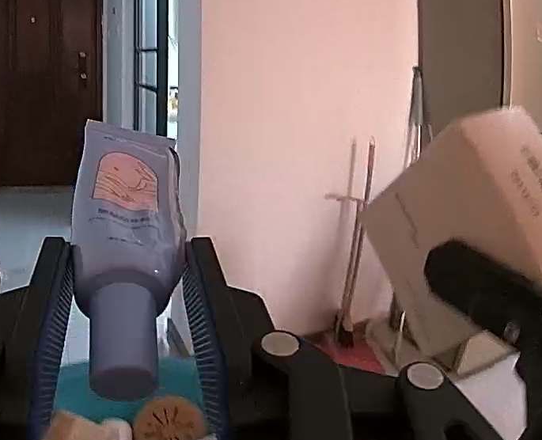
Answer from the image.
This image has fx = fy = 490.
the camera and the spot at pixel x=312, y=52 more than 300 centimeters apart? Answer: Nope.
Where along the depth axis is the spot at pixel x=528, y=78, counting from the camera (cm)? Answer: 149.2 centimeters or so.
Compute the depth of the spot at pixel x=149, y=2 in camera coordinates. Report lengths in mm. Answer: It's about 2515 millimeters away.
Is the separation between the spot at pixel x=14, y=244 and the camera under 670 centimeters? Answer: Yep.
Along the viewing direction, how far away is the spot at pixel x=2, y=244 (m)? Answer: Approximately 2.708 meters.
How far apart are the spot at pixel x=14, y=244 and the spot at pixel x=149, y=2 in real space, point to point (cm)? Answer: I get 170.0 centimeters.
